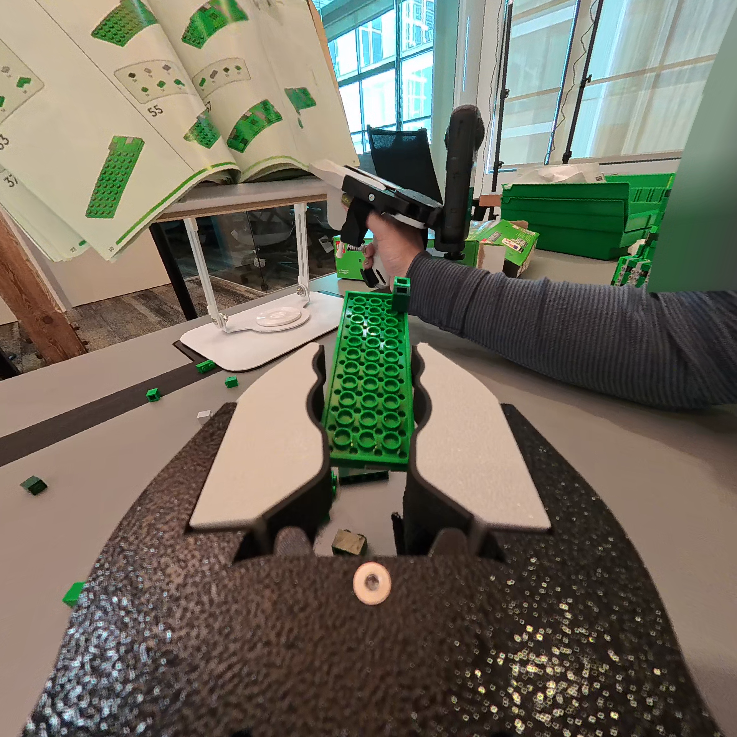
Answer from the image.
viewer distance to the olive brick seen at [350, 541] (inches): 6
depth at the long green plate seen at [369, 382] (inches): 5
distance the spot at pixel [38, 402] to the white stand seen at [259, 335] (inches): 9
spatial distance the small green brick seen at [400, 293] to the instruction book seen at [159, 99] (inches): 10
